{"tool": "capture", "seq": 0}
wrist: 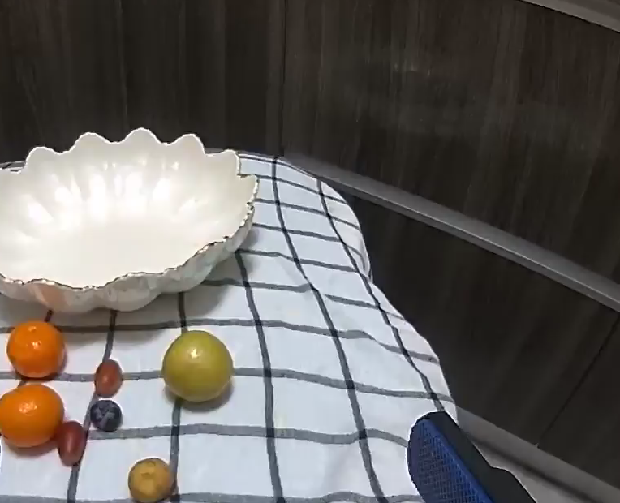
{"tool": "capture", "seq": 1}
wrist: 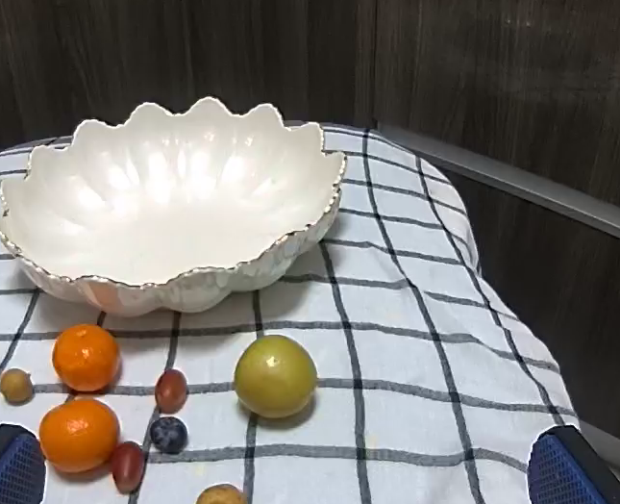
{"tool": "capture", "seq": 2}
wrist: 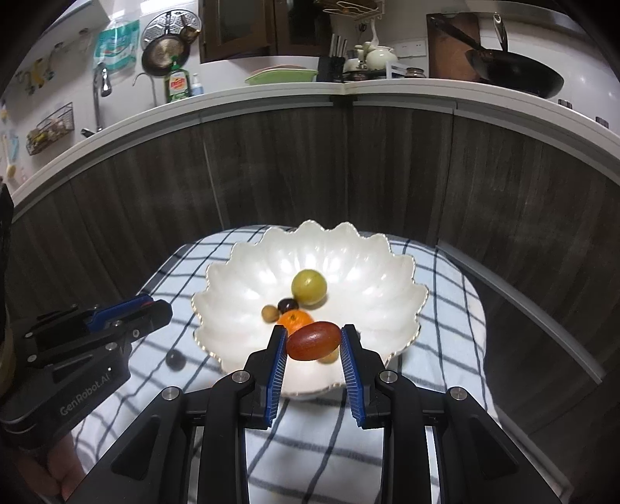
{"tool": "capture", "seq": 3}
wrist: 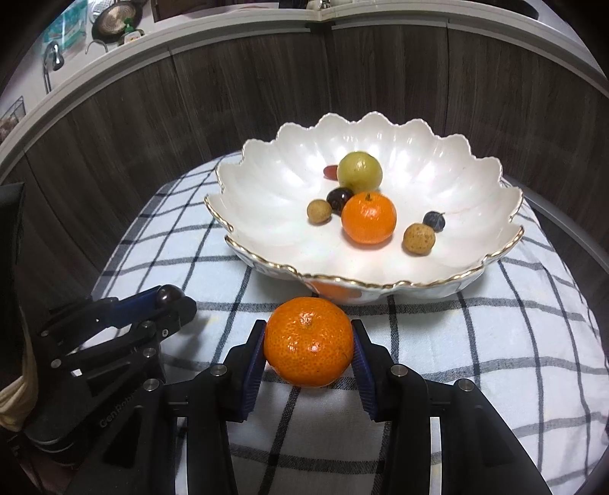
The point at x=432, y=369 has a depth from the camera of twelve centimetres.
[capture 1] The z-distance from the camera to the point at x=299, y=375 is thirty-two centimetres.
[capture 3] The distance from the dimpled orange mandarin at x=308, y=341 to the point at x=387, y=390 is four centimetres.
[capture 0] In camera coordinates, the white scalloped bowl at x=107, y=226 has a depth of forty-nine centimetres.
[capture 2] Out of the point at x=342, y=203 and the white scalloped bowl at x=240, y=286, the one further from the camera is the point at x=342, y=203.
